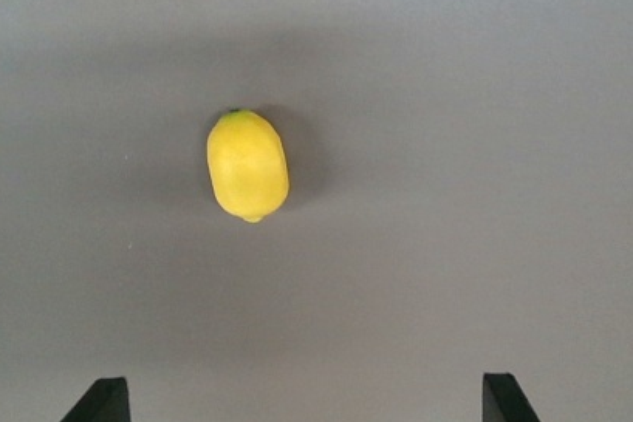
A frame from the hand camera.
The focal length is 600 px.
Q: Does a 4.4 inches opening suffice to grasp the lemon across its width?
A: Yes
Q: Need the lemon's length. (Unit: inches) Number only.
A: 3.5
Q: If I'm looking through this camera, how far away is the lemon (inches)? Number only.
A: 17.7
